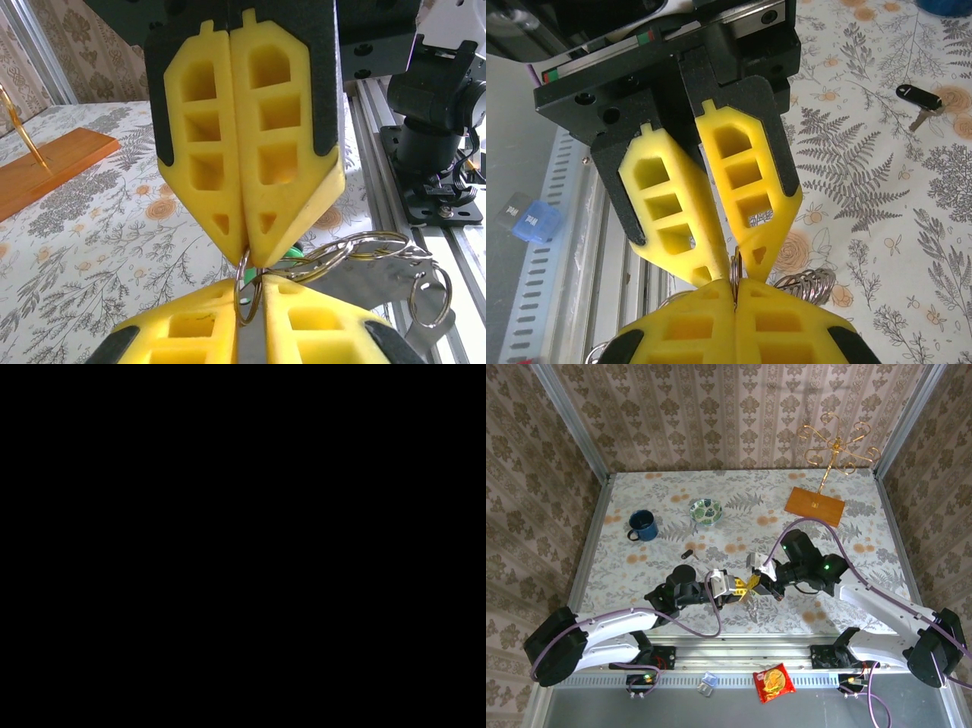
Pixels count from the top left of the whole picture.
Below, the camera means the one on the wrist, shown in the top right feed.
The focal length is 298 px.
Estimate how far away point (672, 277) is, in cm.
27.7
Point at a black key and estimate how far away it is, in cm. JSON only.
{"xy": [916, 96], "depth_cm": 32.9}
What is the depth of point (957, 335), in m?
0.23
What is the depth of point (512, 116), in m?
0.41
